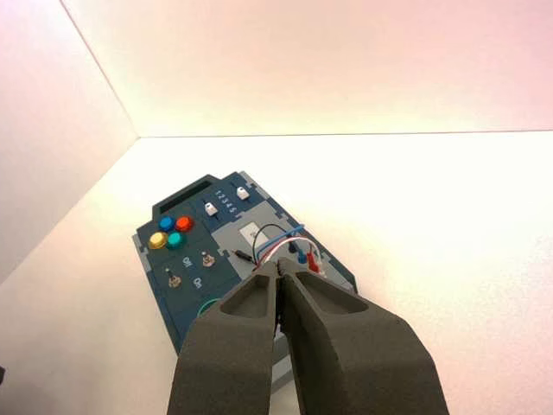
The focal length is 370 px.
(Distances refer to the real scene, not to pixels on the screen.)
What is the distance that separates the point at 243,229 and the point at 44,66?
0.636 m

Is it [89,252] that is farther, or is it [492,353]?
[89,252]

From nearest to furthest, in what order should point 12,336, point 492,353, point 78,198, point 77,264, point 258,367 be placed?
point 258,367 < point 492,353 < point 12,336 < point 77,264 < point 78,198

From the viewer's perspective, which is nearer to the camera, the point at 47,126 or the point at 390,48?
the point at 390,48

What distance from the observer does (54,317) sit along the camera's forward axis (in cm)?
62.3

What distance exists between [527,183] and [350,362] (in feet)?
2.051

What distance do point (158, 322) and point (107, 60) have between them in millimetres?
671

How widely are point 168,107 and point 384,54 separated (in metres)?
0.542

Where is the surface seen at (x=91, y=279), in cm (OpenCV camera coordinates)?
(-34.6, 13.5, 66.7)

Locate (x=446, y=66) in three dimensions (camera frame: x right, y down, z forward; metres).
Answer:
(0.282, -0.236, 0.624)

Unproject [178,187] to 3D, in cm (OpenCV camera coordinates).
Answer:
(-21.9, -4.5, 80.7)

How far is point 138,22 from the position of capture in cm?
76.7

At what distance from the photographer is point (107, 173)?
3.097 feet

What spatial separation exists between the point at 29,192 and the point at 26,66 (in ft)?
0.890

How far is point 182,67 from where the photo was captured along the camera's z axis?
0.813m

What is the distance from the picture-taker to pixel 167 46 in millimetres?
787

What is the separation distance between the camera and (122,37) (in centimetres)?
81.3

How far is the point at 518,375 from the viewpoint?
39.6cm

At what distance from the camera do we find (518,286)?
46.4 centimetres

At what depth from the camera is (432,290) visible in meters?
0.489

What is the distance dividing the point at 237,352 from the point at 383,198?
1.934ft

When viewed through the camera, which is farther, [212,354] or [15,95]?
[15,95]

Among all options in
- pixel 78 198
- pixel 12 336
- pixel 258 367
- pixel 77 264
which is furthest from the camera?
pixel 78 198
